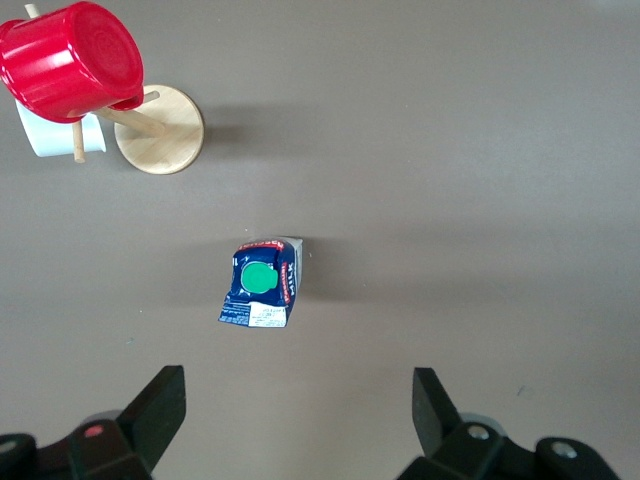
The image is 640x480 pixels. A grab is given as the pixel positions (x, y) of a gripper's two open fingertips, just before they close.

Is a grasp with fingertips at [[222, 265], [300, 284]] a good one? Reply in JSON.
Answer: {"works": true}

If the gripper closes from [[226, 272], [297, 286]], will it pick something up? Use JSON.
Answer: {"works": true}

